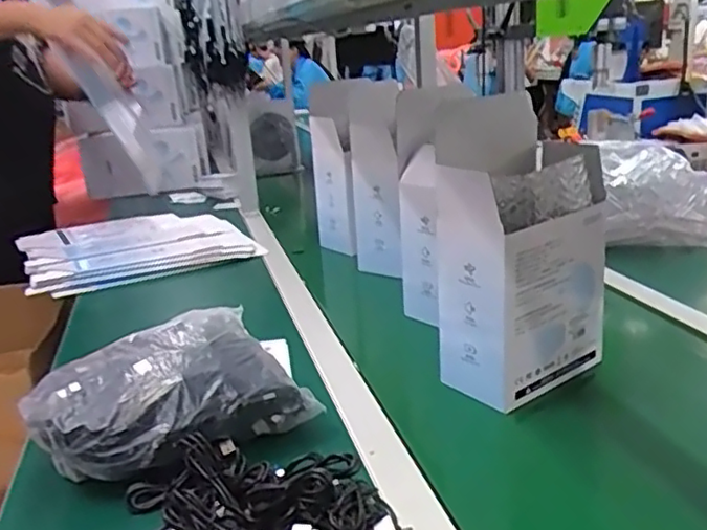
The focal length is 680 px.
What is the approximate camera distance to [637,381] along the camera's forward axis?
117.8 cm

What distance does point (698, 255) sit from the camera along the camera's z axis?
3.790 feet

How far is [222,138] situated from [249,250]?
1.19 m

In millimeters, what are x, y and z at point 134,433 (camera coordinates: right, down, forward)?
(-180, 139, 570)

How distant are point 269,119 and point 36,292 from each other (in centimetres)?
122.4

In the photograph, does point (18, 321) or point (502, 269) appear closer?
point (502, 269)

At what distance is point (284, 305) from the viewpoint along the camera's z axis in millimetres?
1039

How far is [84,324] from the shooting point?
3.657 feet

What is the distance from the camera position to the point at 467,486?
75.2 cm

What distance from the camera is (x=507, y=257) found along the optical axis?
62.0 centimetres

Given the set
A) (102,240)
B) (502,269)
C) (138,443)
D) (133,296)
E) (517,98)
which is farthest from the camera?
(102,240)

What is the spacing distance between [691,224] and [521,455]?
62.3 centimetres

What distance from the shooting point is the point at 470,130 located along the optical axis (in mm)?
695

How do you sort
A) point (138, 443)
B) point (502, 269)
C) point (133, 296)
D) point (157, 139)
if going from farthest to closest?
point (157, 139) > point (133, 296) > point (502, 269) > point (138, 443)

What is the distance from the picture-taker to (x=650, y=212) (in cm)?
109.9

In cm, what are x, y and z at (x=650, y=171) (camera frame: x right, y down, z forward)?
(48.9, -15.4, 109.6)

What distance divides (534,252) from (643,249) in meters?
0.62

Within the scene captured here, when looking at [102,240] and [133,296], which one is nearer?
[133,296]

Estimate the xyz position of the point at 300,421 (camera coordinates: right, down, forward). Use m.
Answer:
(-0.051, 0.149, 0.652)

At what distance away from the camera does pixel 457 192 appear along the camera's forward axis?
0.66 m

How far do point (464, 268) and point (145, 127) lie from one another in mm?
1350

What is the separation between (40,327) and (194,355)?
25.92 inches

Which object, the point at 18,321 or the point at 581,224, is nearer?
the point at 581,224
